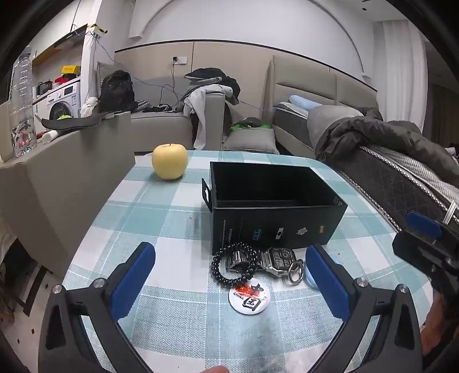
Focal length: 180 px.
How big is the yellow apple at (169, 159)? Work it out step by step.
True span ~ 7.0 cm
Edges: (169, 143), (169, 179)
Span in pixels = 179 - 143 = 36 px
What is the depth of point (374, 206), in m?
0.541
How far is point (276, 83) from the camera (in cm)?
158.5
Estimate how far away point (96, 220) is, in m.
0.225
